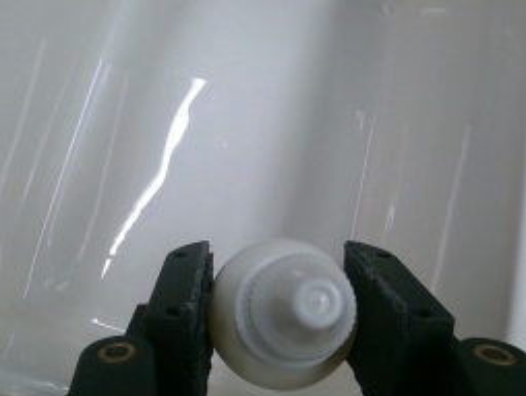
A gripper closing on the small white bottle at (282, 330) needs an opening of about 2.7 cm.
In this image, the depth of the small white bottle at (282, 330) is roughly 8.1 cm.
